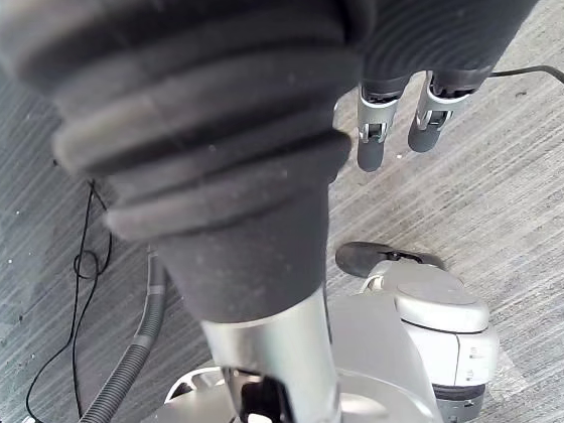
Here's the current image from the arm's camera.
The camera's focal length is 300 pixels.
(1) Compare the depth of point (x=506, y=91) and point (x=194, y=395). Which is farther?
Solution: That would be point (x=506, y=91).
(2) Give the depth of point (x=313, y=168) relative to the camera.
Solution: 2.4in.
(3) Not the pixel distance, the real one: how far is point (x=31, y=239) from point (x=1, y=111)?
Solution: 18.8in or so.
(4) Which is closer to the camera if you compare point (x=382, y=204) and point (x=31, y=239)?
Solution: Closer: point (x=382, y=204)
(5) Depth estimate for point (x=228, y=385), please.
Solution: I'd estimate 3.4in.
